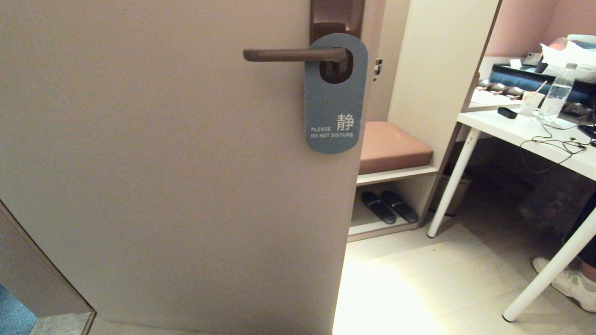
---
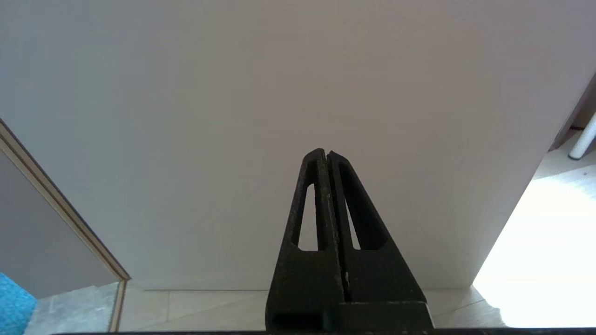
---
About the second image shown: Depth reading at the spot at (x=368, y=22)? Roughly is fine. Depth: 0.38m.
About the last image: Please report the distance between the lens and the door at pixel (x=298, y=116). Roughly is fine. Roughly 0.48m.
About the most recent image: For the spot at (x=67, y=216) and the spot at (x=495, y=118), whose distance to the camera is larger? The spot at (x=67, y=216) is further away.
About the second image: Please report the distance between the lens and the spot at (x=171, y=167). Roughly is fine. 0.57m from the camera.
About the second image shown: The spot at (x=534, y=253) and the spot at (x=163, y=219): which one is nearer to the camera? The closer one is the spot at (x=163, y=219).
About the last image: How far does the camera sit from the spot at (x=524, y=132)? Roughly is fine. Roughly 0.48m from the viewpoint.
